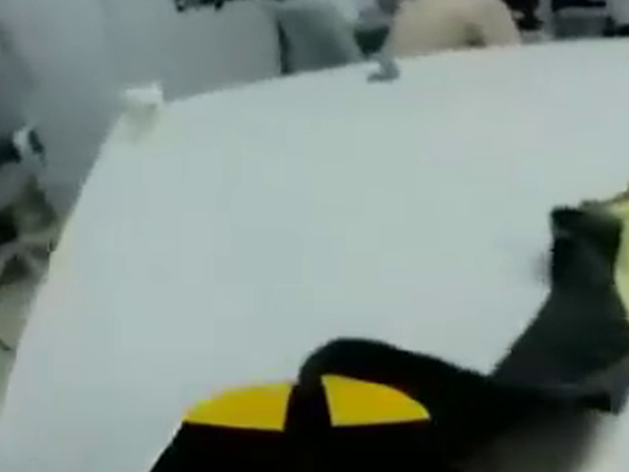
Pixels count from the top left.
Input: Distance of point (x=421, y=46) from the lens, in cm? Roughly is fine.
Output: 134 cm.
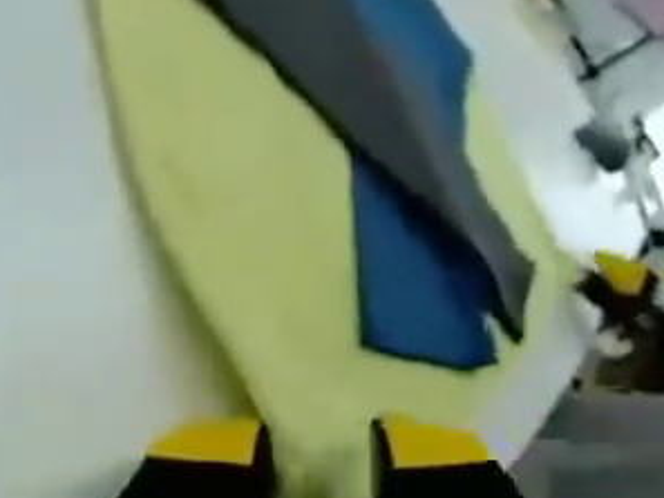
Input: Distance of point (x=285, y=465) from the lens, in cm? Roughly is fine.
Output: 13 cm.
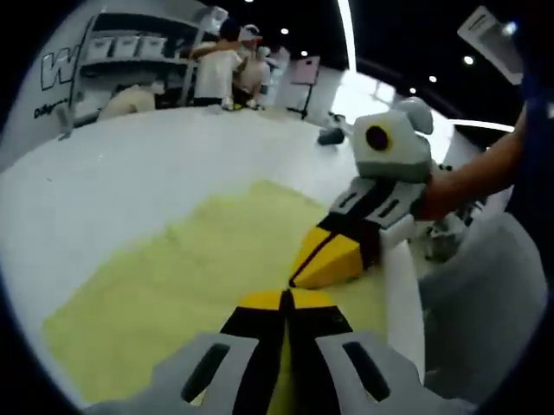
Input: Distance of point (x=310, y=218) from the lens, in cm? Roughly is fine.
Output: 25 cm.
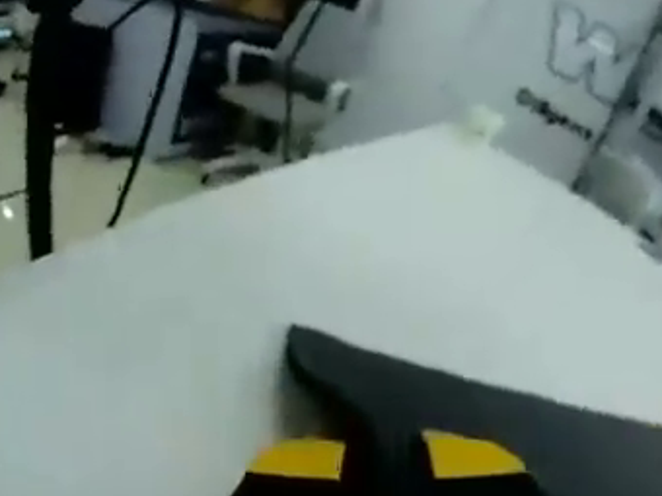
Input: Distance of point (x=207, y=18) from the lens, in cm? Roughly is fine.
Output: 156 cm.
